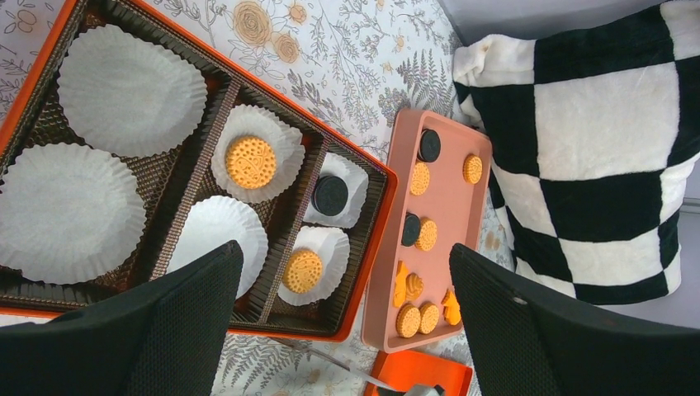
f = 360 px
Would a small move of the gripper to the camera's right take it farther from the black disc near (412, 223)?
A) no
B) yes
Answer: A
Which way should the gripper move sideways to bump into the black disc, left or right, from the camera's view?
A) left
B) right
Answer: B
